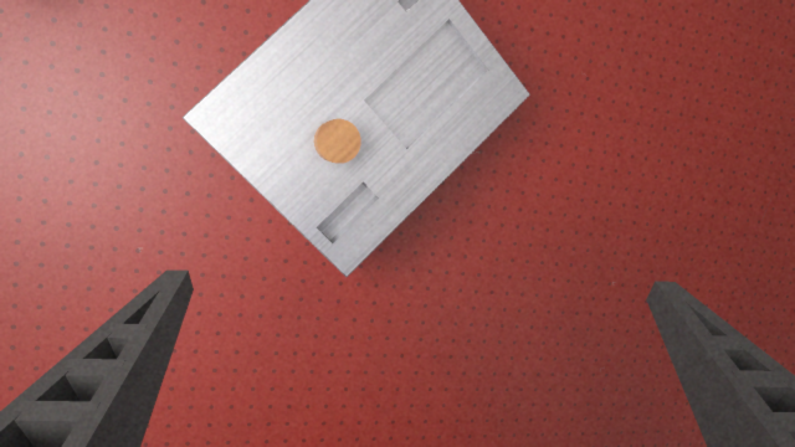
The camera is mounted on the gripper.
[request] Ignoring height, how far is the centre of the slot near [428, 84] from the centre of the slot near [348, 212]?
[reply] 6 cm
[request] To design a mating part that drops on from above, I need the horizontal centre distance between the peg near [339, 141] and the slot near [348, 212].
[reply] 3 cm
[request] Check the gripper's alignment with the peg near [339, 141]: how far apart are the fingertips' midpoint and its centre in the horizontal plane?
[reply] 3 cm
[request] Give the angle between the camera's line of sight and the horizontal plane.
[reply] 73 deg
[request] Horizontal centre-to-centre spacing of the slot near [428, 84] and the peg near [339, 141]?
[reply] 5 cm
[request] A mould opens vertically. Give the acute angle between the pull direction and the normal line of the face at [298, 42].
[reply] 0 deg
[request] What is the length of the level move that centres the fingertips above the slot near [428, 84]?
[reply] 7 cm
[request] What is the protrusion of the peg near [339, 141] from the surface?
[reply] 1 cm
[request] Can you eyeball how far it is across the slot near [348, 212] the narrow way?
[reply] 1 cm
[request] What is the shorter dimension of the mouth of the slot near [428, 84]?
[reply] 3 cm
